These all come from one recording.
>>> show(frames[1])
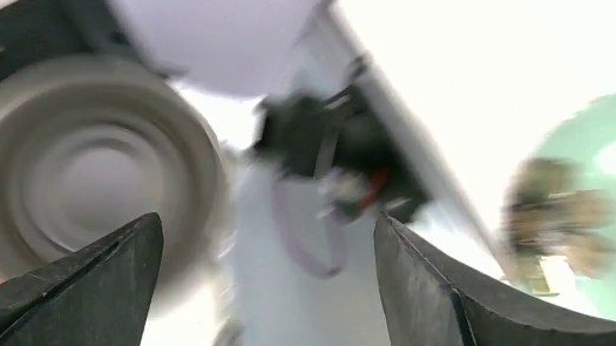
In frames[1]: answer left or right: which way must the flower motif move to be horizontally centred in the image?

left

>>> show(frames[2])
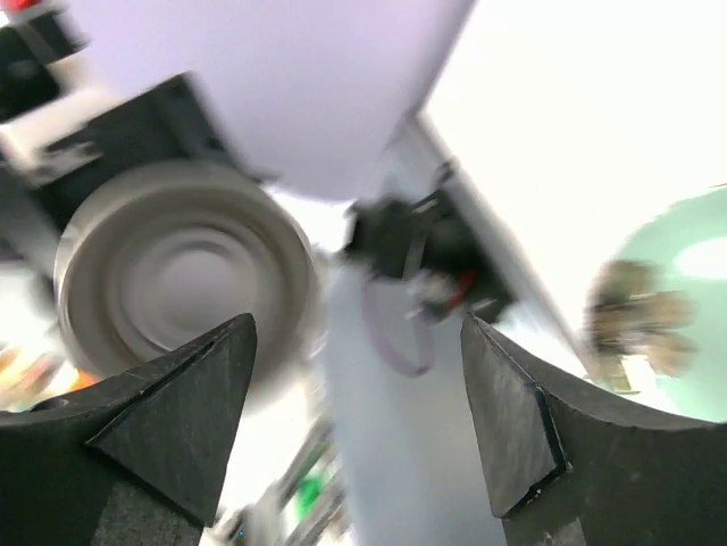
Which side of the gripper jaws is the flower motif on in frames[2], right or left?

right

